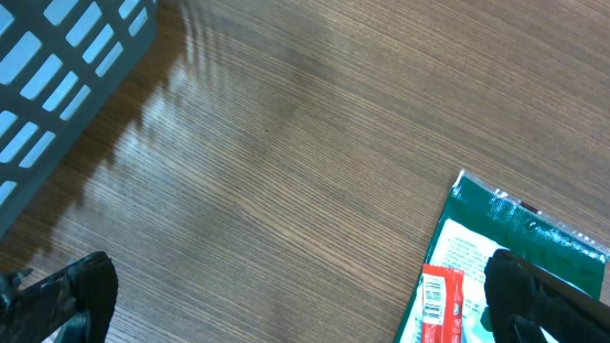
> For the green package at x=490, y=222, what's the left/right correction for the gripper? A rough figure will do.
0.15 m to the right
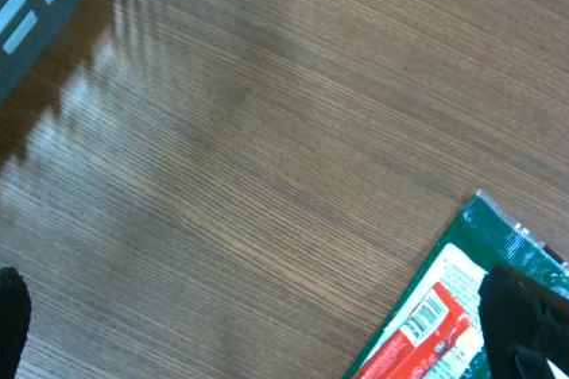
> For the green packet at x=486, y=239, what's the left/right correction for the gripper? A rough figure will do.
0.15 m to the right
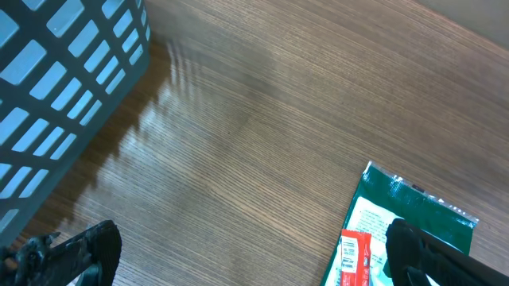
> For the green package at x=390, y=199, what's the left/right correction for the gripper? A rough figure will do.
0.15 m to the right
